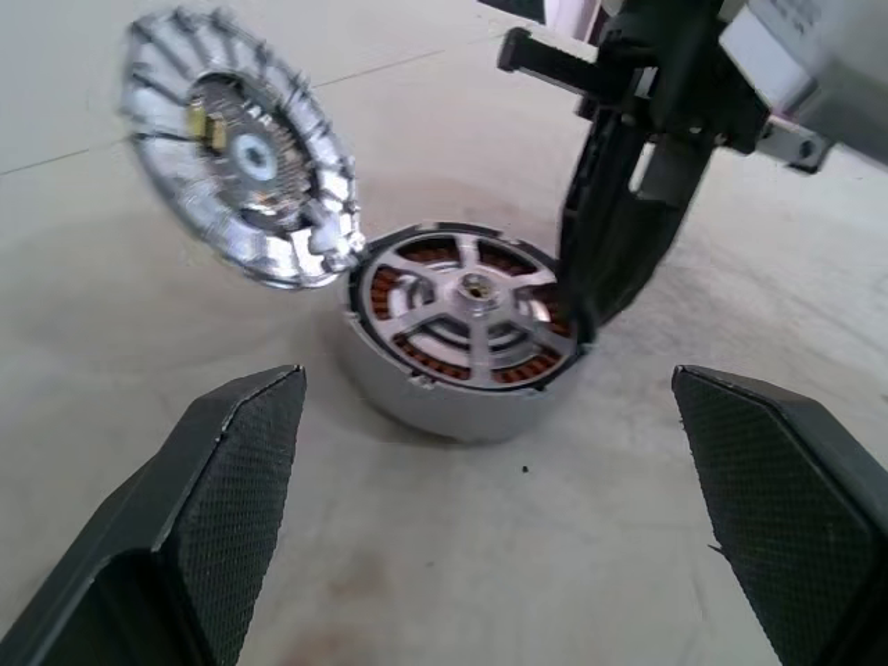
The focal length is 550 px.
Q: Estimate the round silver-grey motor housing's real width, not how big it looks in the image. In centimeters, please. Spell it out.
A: Nine centimetres
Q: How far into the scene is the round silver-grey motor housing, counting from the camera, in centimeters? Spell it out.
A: Eighteen centimetres
